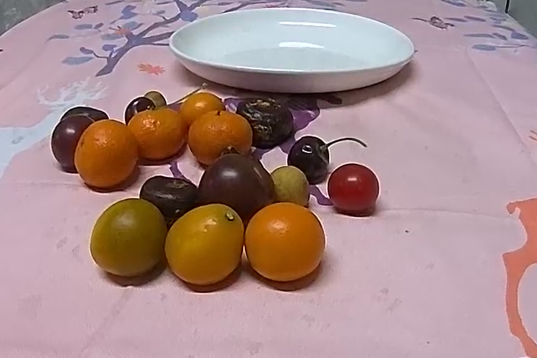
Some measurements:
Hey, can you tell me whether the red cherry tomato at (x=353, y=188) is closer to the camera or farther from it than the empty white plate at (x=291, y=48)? closer
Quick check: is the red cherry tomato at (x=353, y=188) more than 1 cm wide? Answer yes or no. yes
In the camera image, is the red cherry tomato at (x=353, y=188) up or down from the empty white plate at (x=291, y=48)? down
